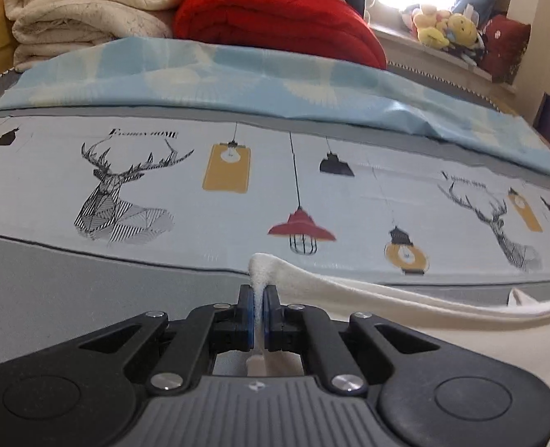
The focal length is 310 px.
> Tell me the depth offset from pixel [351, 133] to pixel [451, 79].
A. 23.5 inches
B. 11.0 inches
A.
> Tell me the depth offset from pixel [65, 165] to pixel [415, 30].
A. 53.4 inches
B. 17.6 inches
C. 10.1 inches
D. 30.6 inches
D.
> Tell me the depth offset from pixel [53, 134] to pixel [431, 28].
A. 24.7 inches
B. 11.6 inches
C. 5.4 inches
A.
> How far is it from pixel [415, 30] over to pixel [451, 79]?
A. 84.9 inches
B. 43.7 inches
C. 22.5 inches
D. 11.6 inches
D.
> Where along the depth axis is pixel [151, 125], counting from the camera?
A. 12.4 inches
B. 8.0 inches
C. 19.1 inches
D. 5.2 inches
C.
